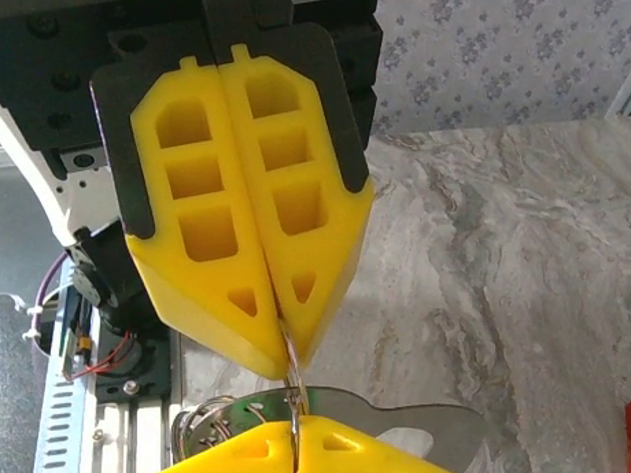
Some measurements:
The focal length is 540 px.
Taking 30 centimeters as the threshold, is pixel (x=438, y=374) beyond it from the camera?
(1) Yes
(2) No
1

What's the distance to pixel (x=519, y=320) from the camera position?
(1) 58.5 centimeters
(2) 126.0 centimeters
1

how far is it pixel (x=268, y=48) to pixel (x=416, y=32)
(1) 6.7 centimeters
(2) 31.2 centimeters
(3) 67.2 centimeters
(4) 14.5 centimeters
3

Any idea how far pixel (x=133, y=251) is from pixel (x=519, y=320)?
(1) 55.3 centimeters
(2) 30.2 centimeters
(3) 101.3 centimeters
1

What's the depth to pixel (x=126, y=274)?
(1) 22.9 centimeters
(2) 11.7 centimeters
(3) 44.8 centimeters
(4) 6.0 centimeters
3

